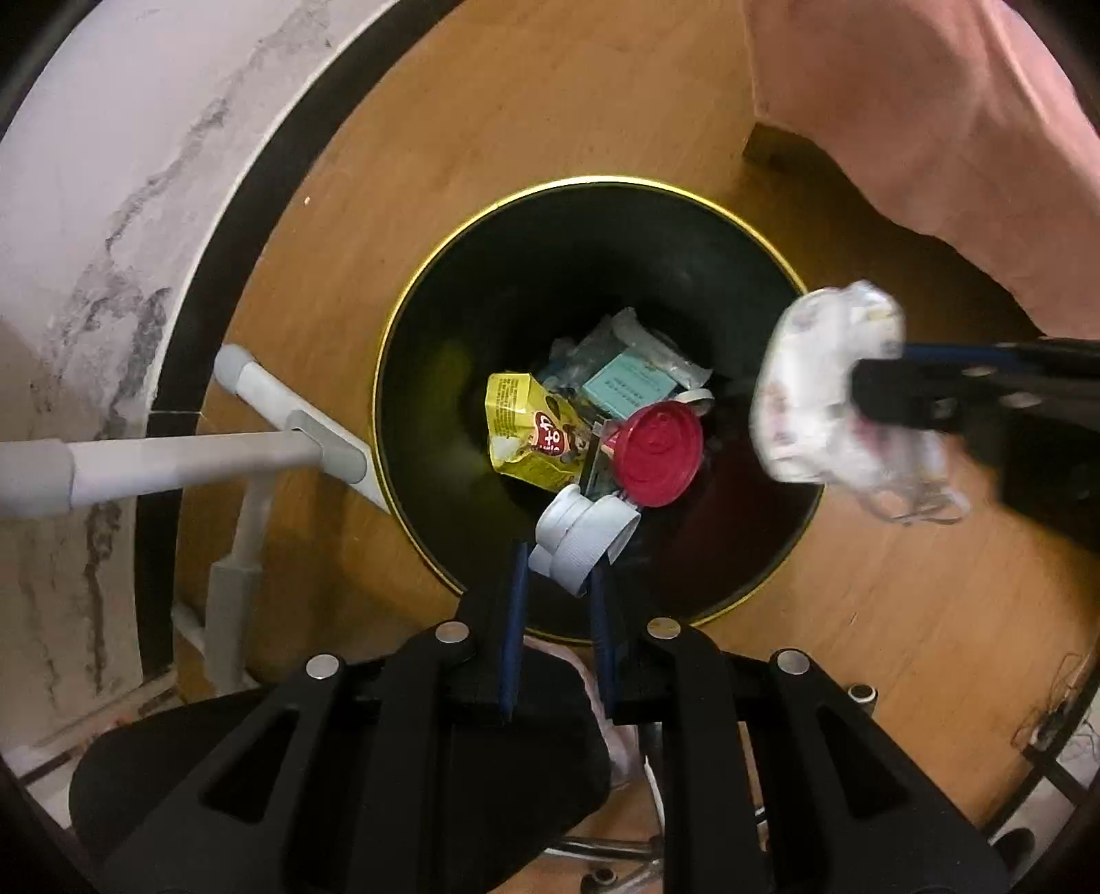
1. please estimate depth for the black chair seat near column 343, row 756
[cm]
Roughly 5.3 centimetres from the viewpoint.
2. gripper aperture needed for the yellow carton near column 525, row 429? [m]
Around 0.090 metres across.
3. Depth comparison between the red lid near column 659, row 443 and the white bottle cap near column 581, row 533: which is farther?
The farther one is the red lid.
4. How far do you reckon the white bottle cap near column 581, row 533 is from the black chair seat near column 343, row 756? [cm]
That's roughly 9.5 centimetres.
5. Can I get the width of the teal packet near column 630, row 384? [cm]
Best guess: 5.8 centimetres.
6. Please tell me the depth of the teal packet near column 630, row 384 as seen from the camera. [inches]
About 13.8 inches.
